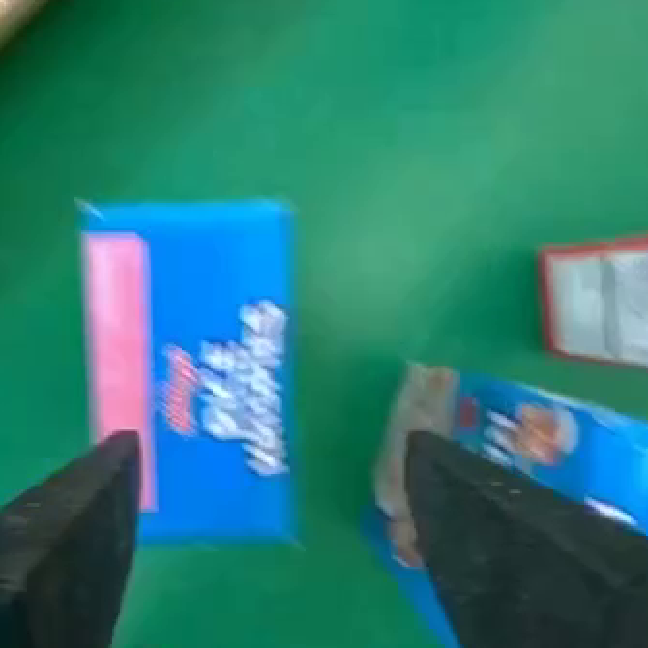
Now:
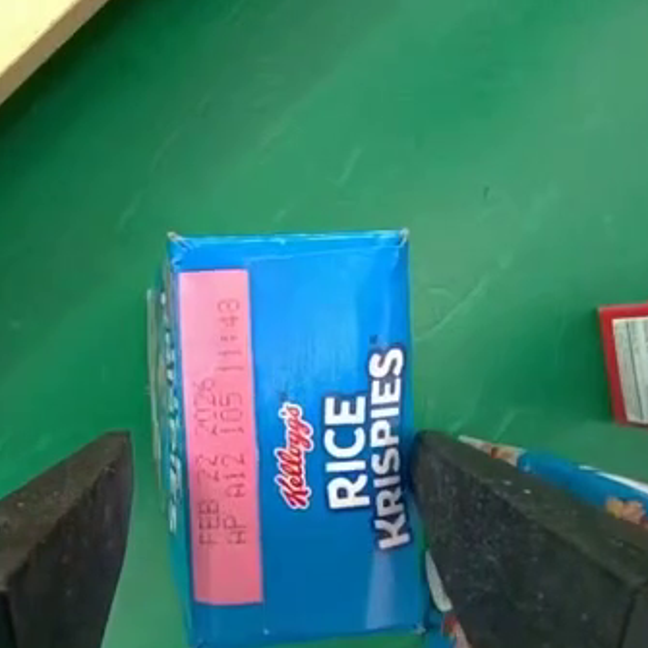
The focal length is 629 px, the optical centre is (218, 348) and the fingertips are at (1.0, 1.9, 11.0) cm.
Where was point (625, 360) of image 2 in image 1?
[557, 295]
